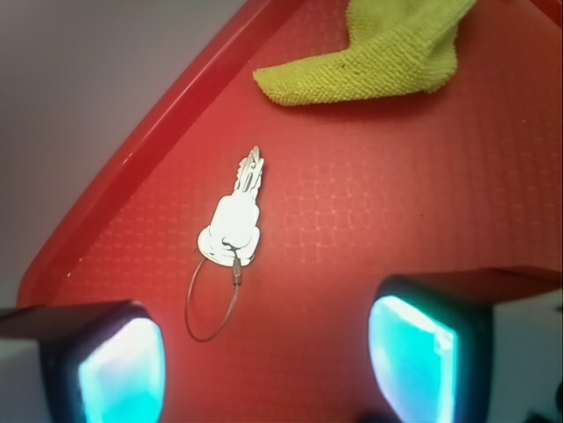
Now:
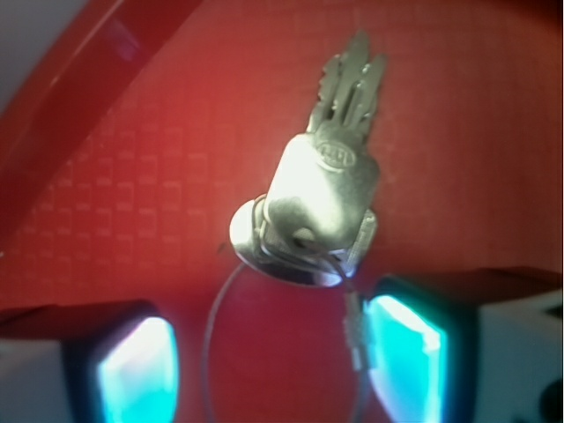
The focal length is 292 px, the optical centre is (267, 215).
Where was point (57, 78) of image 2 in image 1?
[119, 169]
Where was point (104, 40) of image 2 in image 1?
[141, 151]
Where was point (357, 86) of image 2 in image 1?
[250, 173]
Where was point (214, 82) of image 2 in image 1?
[192, 170]
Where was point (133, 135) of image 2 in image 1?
[154, 195]
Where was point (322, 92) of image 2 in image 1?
[238, 175]
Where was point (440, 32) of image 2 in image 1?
[293, 143]
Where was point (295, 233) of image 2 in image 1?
[222, 239]
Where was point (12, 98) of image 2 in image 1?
[95, 177]
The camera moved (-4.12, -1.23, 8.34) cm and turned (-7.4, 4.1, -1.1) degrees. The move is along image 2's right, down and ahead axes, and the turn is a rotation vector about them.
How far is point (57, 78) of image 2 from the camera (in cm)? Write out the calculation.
In image 1: (119, 169)
Lens distortion: too large to triangulate
Depth by eye ~ 7.8 cm
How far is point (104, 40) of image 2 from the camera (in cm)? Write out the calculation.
In image 1: (141, 151)
Lens distortion: too large to triangulate
Depth by eye ~ 7.7 cm
